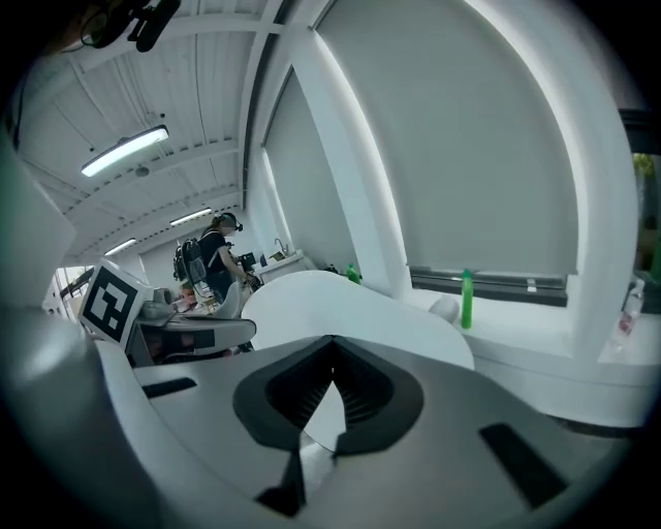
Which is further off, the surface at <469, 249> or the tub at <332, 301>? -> The tub at <332, 301>.
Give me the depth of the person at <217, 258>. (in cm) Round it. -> 121 centimeters.
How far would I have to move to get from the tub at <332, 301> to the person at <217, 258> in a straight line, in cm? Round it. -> 107 centimeters.
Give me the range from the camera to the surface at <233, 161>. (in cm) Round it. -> 244 centimeters.
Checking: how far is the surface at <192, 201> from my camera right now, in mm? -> 2875 millimeters.
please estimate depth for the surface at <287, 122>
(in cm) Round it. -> 121 centimeters.
